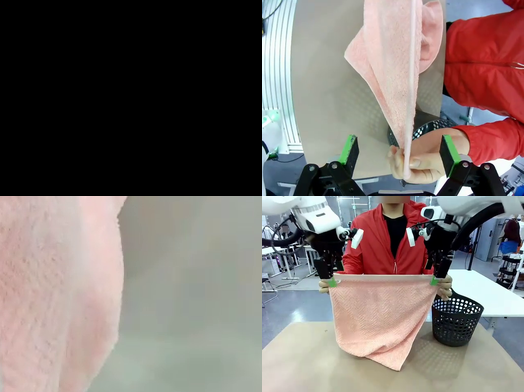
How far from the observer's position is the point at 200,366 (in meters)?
0.540

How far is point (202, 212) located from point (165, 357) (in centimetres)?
21.6

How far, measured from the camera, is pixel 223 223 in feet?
1.645

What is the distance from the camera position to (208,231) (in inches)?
19.86

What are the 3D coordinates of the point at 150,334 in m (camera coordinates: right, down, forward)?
(0.030, 0.059, 0.538)

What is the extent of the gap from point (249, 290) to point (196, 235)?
107 millimetres

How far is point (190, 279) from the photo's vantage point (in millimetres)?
519

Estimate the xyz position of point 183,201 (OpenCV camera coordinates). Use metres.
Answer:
(0.075, -0.128, 0.501)

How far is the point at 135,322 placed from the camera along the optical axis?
53.6cm

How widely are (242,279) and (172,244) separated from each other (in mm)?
111

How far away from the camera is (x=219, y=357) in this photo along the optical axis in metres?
0.535

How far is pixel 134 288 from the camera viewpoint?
52.9cm

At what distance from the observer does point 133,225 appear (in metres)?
0.512

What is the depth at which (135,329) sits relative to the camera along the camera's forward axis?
0.538 metres

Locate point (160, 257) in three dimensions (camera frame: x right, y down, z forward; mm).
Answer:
(41, -51, 517)
